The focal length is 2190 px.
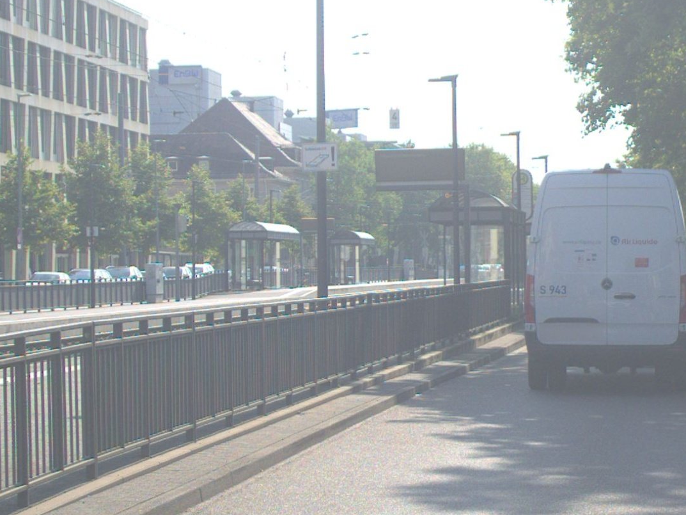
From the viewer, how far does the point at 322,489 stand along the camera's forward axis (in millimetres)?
14592

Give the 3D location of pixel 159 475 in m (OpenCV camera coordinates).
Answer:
(-1.17, 1.38, 13.97)

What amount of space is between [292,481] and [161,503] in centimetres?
252

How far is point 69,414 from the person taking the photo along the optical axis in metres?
12.7

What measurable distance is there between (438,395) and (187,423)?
32.4 feet

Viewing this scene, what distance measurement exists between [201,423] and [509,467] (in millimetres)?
2342

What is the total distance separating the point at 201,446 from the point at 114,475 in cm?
251

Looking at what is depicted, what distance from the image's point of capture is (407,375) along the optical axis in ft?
86.3

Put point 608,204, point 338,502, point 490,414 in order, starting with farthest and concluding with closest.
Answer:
point 608,204
point 490,414
point 338,502

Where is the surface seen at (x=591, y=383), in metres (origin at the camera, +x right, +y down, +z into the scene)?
(3.12, 1.57, 27.42)

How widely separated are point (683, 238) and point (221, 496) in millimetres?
12399

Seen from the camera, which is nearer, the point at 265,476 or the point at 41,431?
the point at 41,431

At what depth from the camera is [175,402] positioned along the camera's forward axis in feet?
49.7

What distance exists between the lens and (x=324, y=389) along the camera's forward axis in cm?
2246

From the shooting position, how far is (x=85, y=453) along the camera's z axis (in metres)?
12.8

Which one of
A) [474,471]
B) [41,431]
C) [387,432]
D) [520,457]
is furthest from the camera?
[387,432]

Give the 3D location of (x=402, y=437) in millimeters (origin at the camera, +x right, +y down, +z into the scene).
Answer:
(509, 1538, 18761)

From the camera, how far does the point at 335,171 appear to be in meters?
23.7

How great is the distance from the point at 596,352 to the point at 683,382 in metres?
1.38

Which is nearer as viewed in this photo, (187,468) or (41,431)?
(41,431)

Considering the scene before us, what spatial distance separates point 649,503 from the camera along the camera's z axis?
14.1m

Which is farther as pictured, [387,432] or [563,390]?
[563,390]

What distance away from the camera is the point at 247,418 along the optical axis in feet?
57.9
